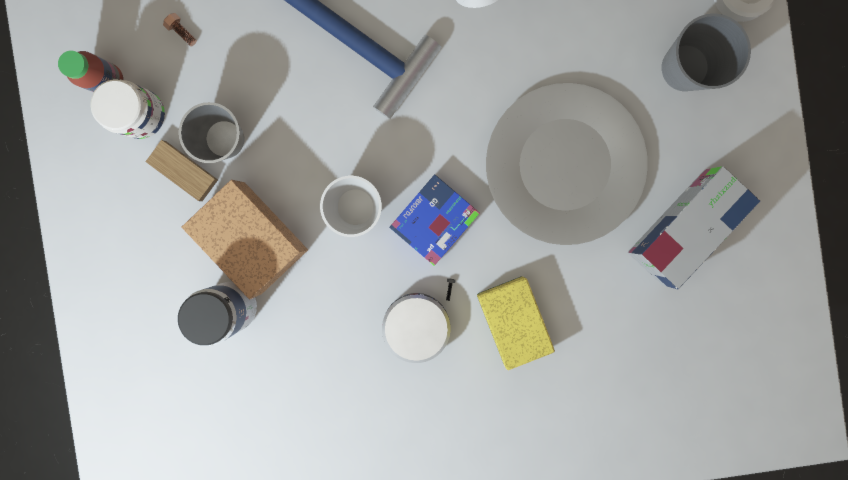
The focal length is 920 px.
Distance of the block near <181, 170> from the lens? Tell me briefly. The scene depth at the block near <181, 170> is 1143 millimetres.
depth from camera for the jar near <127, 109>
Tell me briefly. The jar near <127, 109> sits 1066 millimetres from the camera.
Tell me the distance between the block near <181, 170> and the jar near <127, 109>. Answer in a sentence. In the real scene, the block near <181, 170> and the jar near <127, 109> are separated by 109 millimetres, point to point.
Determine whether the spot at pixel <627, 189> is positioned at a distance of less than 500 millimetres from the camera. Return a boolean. false
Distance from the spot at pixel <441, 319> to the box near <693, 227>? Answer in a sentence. The 3D distance between the box near <693, 227> and the spot at pixel <441, 319> comes to 322 millimetres.
